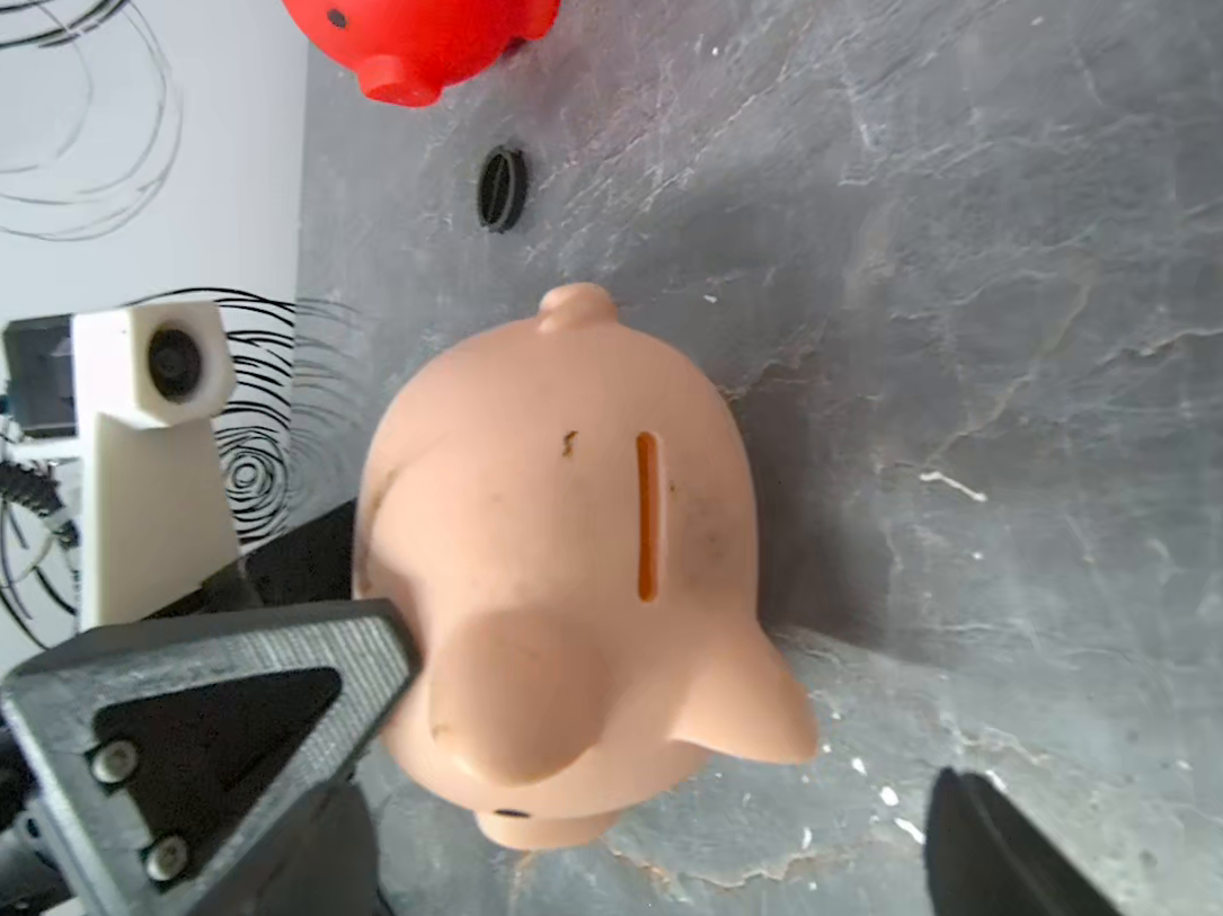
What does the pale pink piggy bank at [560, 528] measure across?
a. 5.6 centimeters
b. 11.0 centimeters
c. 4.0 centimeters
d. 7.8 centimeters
d
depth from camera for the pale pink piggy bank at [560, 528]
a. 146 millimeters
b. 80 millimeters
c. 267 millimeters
a
